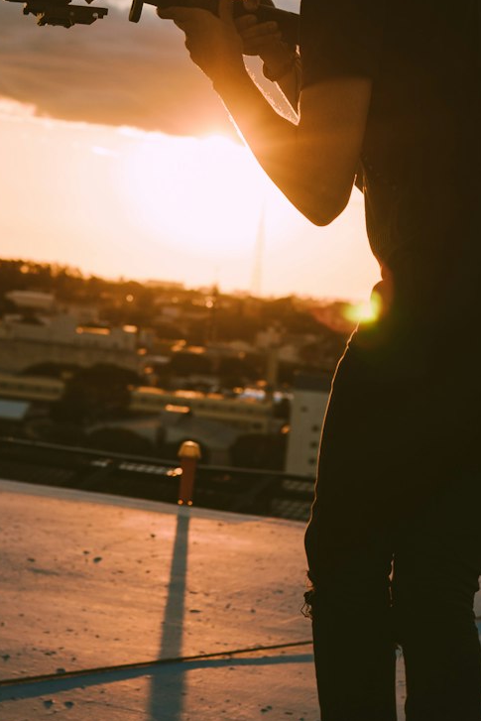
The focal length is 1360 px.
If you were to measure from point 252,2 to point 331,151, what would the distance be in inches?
16.0

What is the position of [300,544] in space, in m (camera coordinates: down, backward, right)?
(0.76, -5.68, 0.25)

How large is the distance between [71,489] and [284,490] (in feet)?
5.53

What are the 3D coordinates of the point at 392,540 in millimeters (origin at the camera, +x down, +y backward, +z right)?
(251, -1894, 211)

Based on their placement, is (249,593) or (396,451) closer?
(396,451)

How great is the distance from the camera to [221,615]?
4.08 m

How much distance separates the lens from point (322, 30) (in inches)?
70.6

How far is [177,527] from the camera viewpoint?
19.3 ft

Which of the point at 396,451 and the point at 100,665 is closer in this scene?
the point at 396,451

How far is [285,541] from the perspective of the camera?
575 cm

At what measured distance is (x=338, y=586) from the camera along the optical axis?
76.6 inches

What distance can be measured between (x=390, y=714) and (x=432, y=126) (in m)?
0.85

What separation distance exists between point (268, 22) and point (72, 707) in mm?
1527

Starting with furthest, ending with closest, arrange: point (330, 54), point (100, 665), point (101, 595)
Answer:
point (101, 595), point (100, 665), point (330, 54)

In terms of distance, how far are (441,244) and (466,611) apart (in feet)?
1.64

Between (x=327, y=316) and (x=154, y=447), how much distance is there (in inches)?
1803

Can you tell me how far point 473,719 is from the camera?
6.02 ft

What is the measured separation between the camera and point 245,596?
14.6 feet

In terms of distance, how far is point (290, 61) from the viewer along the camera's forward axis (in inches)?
83.5

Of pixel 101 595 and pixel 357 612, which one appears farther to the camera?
pixel 101 595

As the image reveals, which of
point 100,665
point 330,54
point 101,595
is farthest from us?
point 101,595

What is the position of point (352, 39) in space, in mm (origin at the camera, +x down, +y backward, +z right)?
(-427, -1786, 148)

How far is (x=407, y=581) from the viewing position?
1.87 meters
